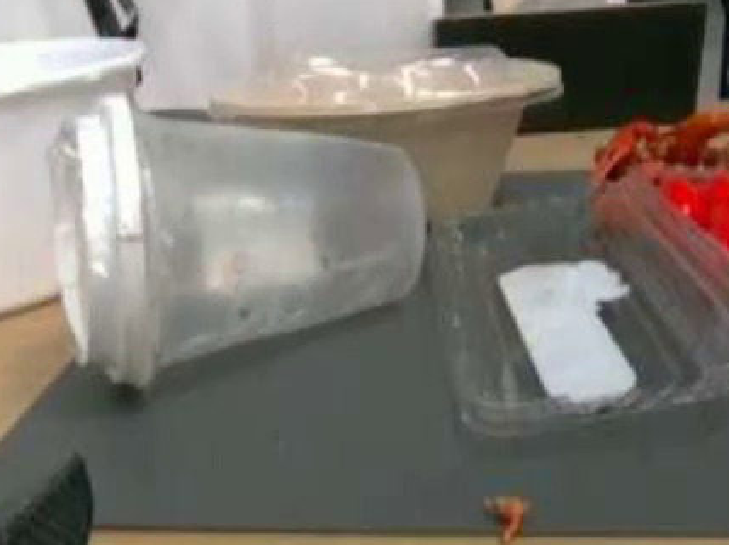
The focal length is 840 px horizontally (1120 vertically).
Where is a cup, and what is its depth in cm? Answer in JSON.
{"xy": [204, 235], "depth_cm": 33.0}
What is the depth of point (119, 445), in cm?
30.8
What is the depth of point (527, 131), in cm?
73.1
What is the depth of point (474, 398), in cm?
29.6
